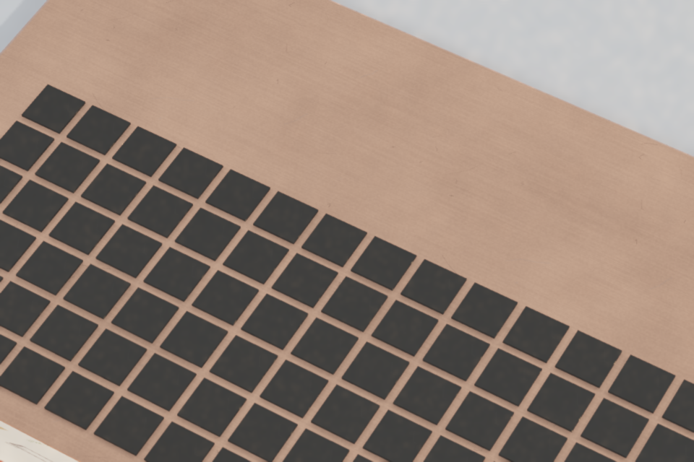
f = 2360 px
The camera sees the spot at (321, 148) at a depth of 32.0in.
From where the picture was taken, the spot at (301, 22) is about 33.4in away.
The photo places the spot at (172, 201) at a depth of 31.5in.
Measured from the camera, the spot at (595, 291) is 30.5in away.
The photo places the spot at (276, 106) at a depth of 32.5in.
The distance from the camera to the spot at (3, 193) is 31.6in.
